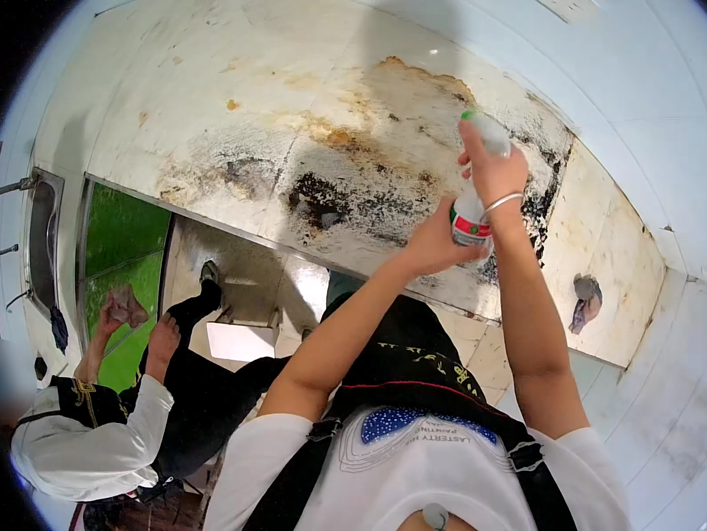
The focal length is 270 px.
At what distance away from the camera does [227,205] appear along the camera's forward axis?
50.3cm

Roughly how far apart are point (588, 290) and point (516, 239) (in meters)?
0.608

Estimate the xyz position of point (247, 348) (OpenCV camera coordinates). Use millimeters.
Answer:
(-457, 341, 1055)

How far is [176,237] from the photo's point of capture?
1232 millimetres

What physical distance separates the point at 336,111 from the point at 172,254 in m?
1.249

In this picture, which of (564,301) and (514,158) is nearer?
(514,158)

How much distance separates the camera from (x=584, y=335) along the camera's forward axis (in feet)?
2.177

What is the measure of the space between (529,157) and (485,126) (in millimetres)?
394

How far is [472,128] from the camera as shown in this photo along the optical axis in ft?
0.868

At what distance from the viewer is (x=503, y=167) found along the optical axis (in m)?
0.252

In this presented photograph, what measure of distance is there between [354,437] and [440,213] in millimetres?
295

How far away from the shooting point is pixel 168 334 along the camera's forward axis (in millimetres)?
542

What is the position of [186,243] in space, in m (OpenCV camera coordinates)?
(-0.885, -0.125, 1.236)

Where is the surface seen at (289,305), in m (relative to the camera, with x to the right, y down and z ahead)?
(-0.329, 0.200, 1.351)

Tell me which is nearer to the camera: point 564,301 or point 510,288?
point 510,288

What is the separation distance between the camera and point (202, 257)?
1234 millimetres

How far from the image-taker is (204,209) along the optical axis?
0.498 m

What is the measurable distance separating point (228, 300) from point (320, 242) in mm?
1024

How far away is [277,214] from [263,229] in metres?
0.041

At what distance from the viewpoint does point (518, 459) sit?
6.45 inches
